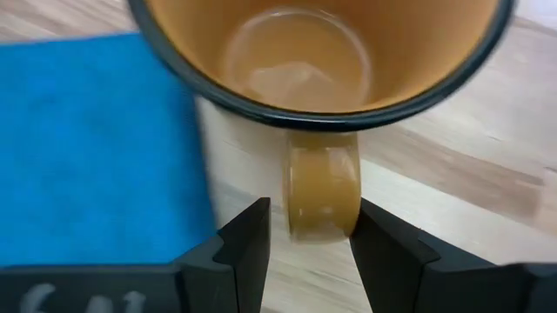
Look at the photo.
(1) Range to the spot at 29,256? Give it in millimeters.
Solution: Looks like 141 millimetres.
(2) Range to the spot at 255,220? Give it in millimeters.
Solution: Looks like 82 millimetres.
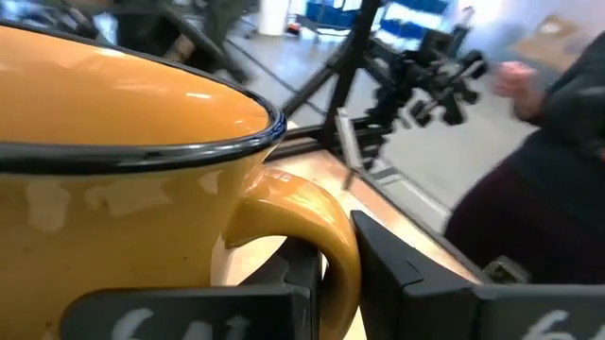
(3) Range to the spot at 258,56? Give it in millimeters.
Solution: Looks like 3663 millimetres.
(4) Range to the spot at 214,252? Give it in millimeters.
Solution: Looks like 79 millimetres.
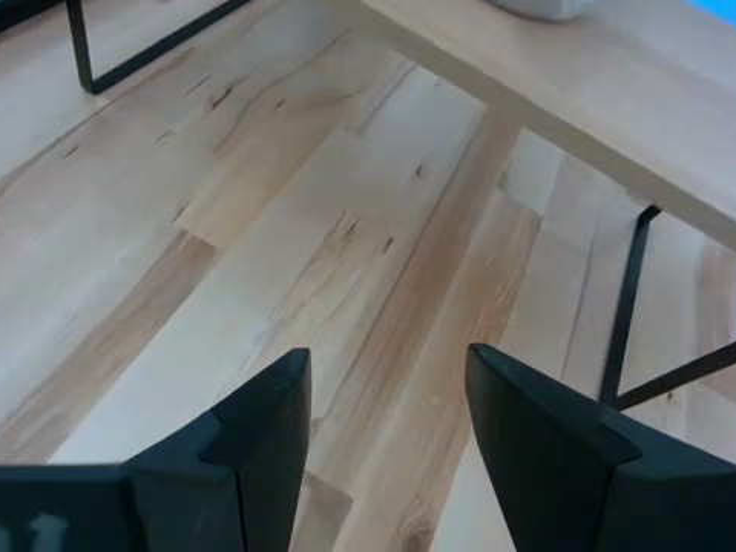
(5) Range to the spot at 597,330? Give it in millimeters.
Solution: Looks like 353 millimetres.
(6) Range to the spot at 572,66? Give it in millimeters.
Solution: Looks like 233 millimetres.
